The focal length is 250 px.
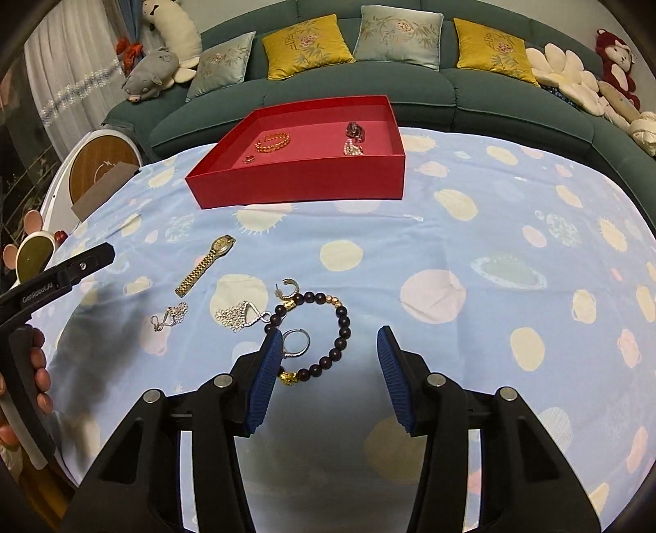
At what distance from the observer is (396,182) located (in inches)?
8.86

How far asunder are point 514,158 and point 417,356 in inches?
14.22

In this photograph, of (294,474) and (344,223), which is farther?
(344,223)

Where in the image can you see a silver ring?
(296, 343)

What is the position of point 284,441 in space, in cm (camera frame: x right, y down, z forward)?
(-2.6, 10.6, 12.4)

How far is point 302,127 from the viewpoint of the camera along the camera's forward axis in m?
0.402

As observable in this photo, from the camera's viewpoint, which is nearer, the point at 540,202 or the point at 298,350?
the point at 298,350

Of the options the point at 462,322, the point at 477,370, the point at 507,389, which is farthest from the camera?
the point at 462,322

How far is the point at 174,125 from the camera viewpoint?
905mm

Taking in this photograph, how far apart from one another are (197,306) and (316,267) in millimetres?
109

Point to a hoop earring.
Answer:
[288, 287]

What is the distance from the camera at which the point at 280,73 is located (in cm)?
93.1

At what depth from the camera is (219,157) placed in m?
0.309

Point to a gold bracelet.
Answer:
[274, 142]

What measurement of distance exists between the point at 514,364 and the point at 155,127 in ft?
5.165

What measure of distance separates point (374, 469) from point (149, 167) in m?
0.677

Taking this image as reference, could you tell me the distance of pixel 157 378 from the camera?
0.156 metres

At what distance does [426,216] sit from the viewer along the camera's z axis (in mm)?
219

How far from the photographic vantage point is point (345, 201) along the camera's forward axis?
24.9 cm

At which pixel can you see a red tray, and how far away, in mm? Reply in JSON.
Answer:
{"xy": [294, 184], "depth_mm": 242}

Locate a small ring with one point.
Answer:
(248, 160)

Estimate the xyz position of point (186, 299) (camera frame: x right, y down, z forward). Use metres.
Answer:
(-0.129, 0.031, 0.203)

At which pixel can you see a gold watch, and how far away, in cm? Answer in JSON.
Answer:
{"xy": [204, 265], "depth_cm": 22.6}
